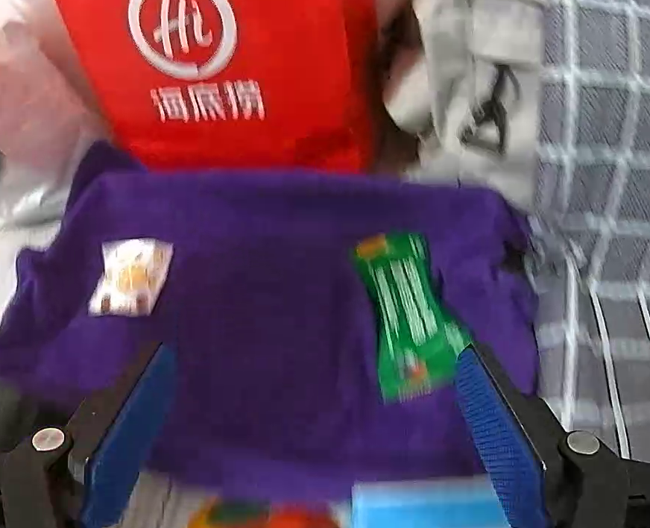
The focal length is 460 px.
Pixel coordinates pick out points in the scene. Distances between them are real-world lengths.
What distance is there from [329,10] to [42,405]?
289 millimetres

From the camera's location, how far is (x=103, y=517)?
65mm

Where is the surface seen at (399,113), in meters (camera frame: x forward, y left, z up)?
(0.320, -0.055, 0.109)

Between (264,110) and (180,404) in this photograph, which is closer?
(180,404)

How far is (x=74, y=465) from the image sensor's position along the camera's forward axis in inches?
2.60

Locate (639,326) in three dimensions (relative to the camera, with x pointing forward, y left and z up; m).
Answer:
(0.235, -0.194, -0.042)

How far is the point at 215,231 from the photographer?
34.9cm

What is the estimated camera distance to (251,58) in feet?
0.934

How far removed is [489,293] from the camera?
254 millimetres

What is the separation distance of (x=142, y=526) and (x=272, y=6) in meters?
0.323

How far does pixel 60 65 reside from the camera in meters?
0.417

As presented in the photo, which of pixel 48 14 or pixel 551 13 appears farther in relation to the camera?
pixel 48 14

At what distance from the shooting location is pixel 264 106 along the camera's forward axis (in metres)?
0.314

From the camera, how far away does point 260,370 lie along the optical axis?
0.274 m

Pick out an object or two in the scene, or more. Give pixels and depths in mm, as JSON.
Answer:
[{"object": "folded purple towel", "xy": [276, 258], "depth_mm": 328}, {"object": "green packet", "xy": [410, 310], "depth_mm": 271}]

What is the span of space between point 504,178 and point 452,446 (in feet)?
0.596

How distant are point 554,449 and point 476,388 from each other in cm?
3.2

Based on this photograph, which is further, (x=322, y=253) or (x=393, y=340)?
(x=322, y=253)
